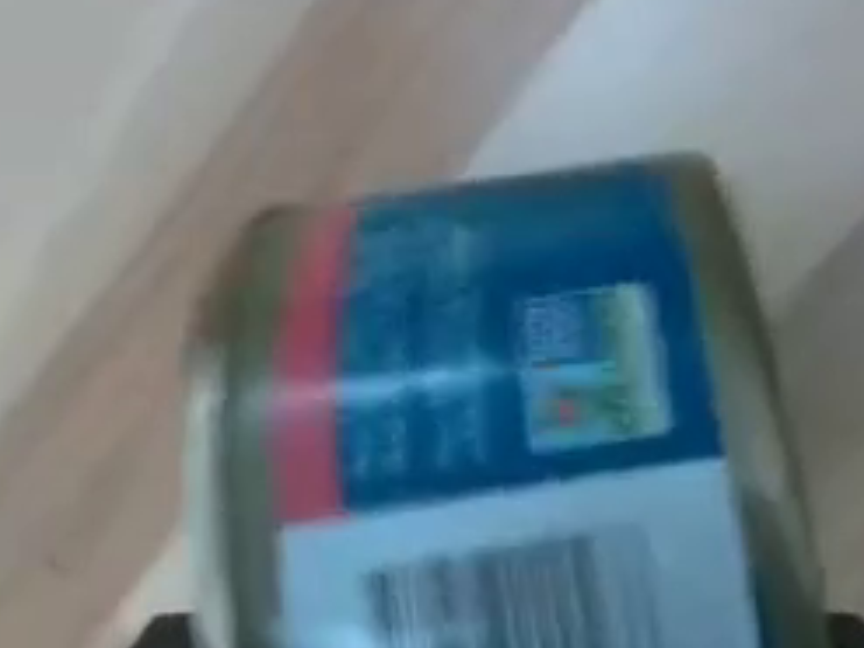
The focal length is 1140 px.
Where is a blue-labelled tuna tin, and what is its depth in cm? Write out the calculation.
Location: (505, 572)
Endpoints: (198, 639), (810, 547)
Span in the image = √((810 − 198)² + (639 − 547)²) = 619 px
True span ≈ 4.4 cm
Depth = focal length × true span ÷ span in the image = 1140 × 4.4 ÷ 619 = 8.1 cm
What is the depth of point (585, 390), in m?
0.080
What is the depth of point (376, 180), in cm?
15.8
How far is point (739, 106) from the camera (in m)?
0.144
